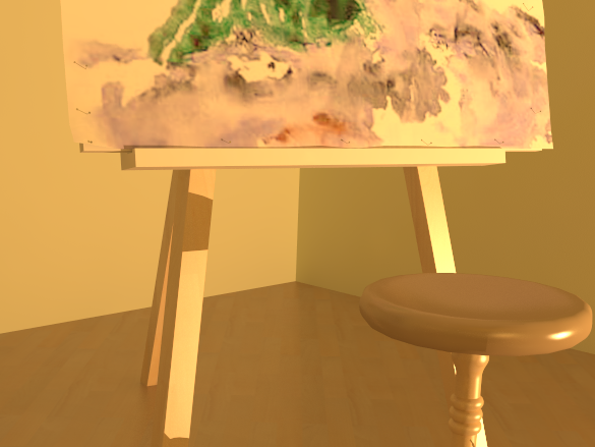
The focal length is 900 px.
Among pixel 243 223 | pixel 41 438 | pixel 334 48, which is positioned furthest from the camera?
pixel 243 223

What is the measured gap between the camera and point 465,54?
1851mm

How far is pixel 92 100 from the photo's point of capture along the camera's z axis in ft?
4.76

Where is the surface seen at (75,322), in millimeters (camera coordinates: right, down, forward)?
(-785, 350, 3198)

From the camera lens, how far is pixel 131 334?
3.07 m

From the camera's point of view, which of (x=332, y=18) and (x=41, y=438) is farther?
(x=41, y=438)

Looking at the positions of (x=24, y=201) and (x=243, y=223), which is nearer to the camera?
(x=24, y=201)

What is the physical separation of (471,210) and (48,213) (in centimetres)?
151

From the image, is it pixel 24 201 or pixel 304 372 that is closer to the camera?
pixel 304 372

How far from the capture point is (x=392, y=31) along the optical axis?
1.76 metres

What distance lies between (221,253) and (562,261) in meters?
1.36

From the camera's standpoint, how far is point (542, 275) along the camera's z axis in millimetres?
3141

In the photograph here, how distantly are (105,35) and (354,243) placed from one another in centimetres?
237

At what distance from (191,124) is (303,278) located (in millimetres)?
2484

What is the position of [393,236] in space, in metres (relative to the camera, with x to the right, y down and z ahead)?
(0.38, 0.05, 3.60)

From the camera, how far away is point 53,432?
2188 millimetres

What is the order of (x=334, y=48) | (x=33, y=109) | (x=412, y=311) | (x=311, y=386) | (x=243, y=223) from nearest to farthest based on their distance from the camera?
(x=412, y=311) → (x=334, y=48) → (x=311, y=386) → (x=33, y=109) → (x=243, y=223)

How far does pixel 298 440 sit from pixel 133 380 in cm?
63

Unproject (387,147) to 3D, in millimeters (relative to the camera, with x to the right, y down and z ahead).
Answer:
(171, -145, 1730)

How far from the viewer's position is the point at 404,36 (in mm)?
1775

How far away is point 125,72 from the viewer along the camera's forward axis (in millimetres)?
1483

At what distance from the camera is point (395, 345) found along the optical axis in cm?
304

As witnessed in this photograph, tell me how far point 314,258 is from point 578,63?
4.69 ft
